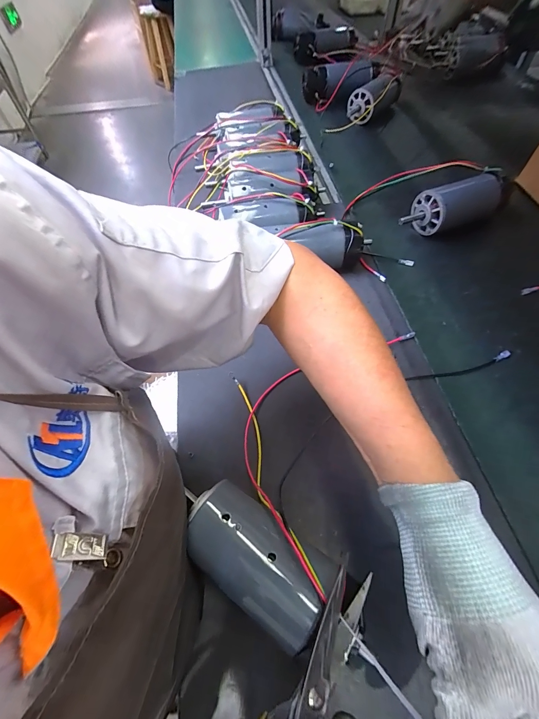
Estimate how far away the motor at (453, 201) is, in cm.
56.9
